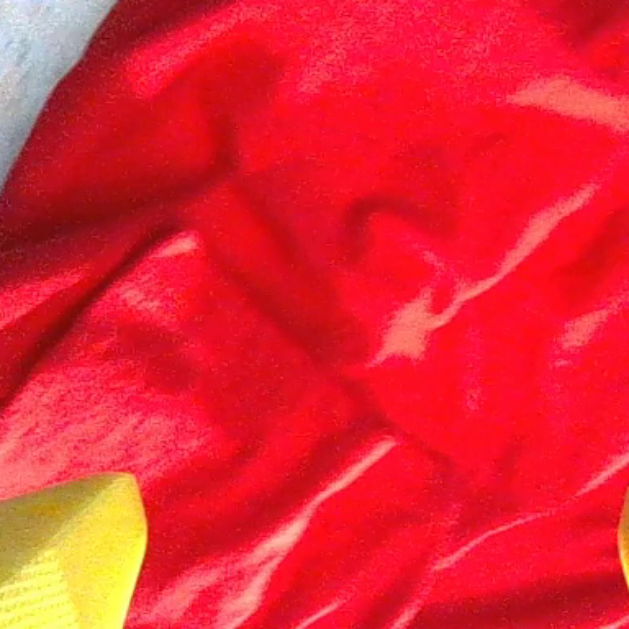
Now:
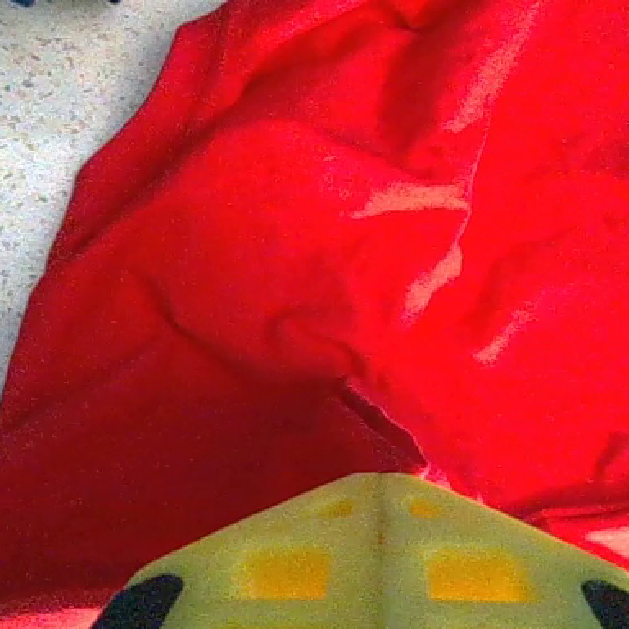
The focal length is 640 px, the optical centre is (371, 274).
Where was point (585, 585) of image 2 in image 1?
on the gripper
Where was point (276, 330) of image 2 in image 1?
[361, 225]
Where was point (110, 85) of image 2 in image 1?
out of view
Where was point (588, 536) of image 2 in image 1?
hidden
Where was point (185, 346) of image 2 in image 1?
[243, 215]
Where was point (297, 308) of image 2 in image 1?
[394, 205]
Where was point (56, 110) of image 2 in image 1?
out of view
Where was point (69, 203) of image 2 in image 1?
out of view
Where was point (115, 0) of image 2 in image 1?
out of view
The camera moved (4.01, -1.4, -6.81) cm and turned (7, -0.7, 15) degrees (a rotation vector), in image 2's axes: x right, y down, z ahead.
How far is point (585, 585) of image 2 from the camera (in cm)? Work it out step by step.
Match in image 1: it moves with the camera, so can't triangulate
Depth ≈ 6.2 cm
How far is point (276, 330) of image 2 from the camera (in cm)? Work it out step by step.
Match in image 1: (361, 225)
Lens distortion: small
Without the rotation = (361, 225) rotated by (-7, 0.7, -15) degrees = (367, 306)
Disparity in x = 367 - 276 = 91 px
Pixels from centre = 367 - 371 = -4 px
Depth = (focal length · move right - pixels from centre · move ahead) / disparity = (640 · 4.01 - (-4) · (-6.81)) / 91 = (2566.4 - 27.24) / 91 = 2539.16 / 91 = 27.9 cm
